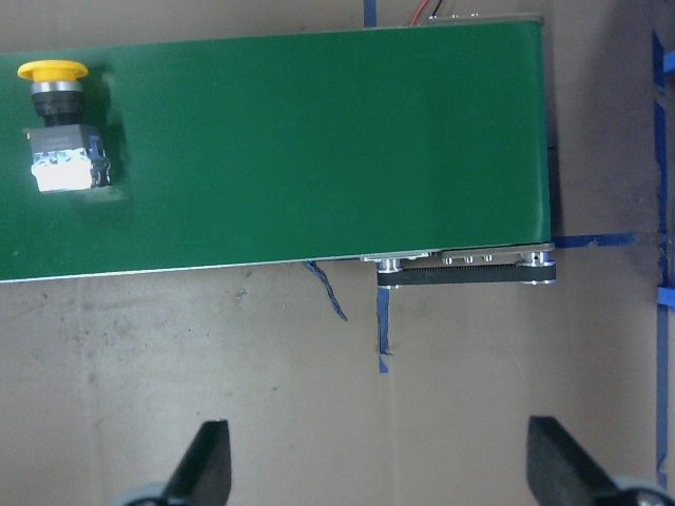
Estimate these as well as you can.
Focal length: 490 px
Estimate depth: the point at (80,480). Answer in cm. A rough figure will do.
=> 42
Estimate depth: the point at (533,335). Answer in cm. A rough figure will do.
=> 42
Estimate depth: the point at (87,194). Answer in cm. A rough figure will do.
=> 33
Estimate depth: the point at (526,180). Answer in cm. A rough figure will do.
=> 34
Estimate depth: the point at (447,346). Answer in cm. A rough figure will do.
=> 42
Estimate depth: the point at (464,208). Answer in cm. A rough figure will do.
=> 34
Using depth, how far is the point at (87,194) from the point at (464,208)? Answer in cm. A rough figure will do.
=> 26
